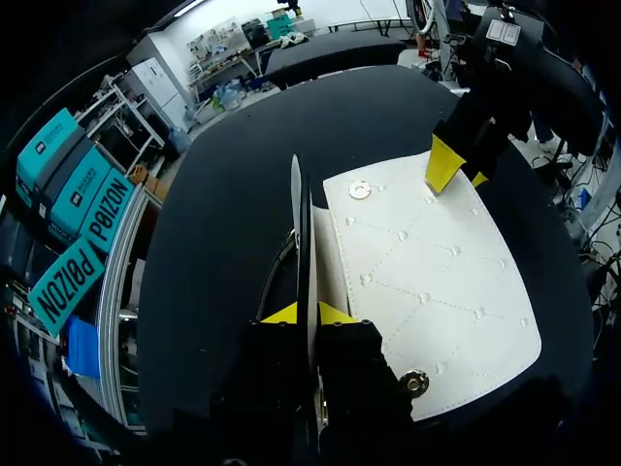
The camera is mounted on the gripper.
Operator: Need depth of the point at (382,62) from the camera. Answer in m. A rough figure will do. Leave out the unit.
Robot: 0.68
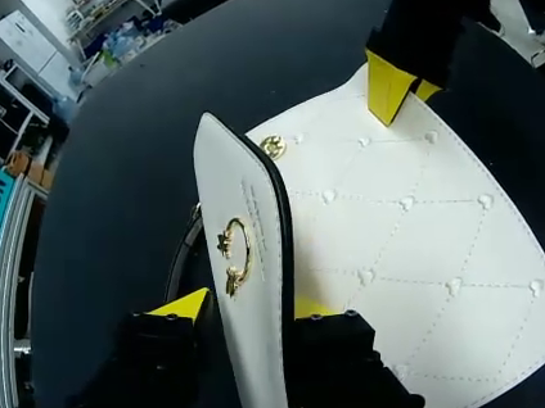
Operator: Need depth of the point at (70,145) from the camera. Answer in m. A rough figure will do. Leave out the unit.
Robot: 0.44
